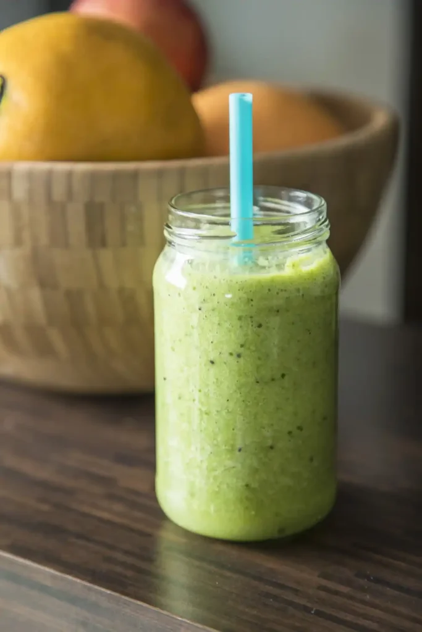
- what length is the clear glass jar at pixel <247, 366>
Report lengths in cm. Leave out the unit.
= 14.0
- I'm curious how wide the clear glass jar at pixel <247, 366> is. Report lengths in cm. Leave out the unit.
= 7.2
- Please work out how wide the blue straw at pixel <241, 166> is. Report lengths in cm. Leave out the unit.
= 0.8
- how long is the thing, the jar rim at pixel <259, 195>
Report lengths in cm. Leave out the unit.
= 6.7
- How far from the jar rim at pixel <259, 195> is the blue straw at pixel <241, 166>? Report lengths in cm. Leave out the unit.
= 5.9
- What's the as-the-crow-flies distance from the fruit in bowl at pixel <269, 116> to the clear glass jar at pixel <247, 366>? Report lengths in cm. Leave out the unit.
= 16.7
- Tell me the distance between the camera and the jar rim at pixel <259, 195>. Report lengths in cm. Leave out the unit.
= 53.9
